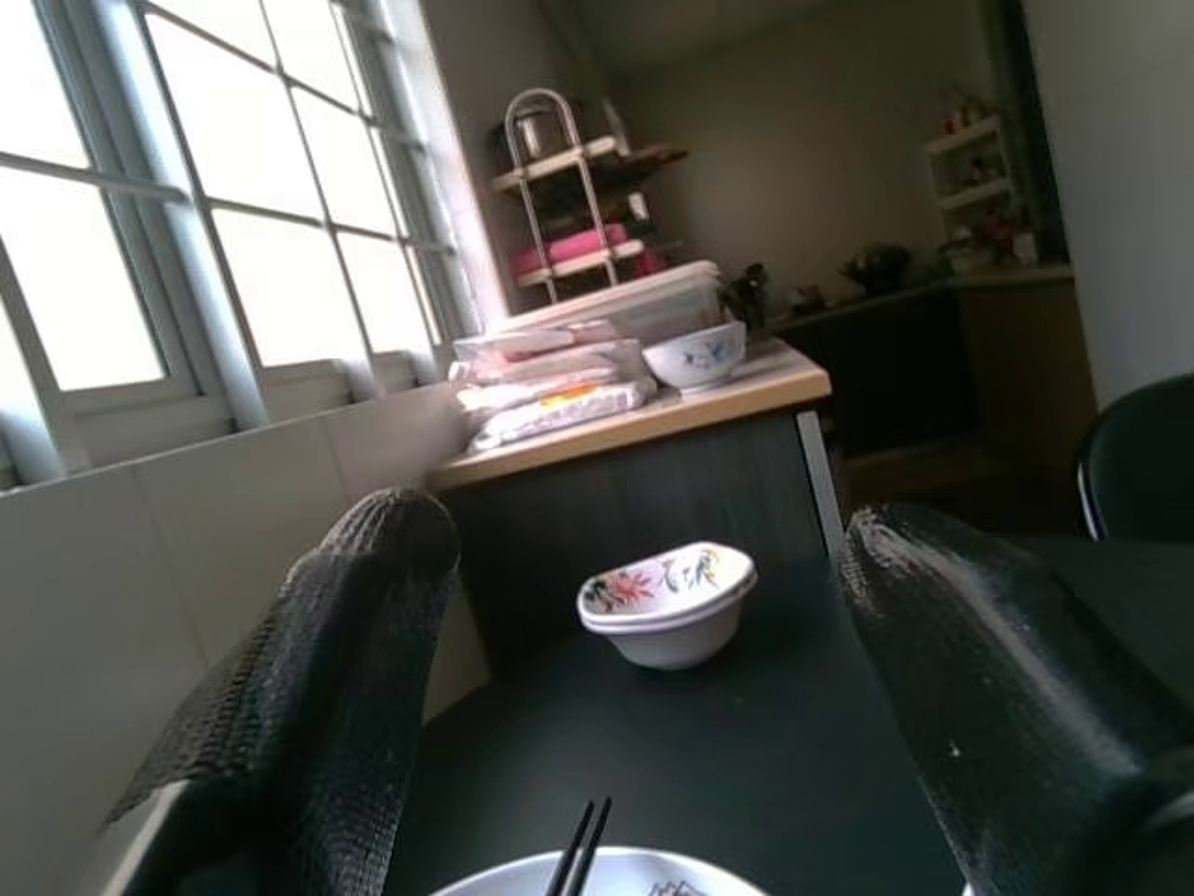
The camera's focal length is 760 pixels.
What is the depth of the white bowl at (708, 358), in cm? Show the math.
Real size ≈ 10.3 cm
Edges: (656, 374), (745, 347)
Size in the image = √((745 − 656)² + (374 − 347)²) = 93 px
Depth = focal length × real size ÷ size in the image = 760 × 10.3 ÷ 93 = 84.2 cm
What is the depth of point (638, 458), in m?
0.789
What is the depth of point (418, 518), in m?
0.096
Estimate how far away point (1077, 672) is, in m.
0.061
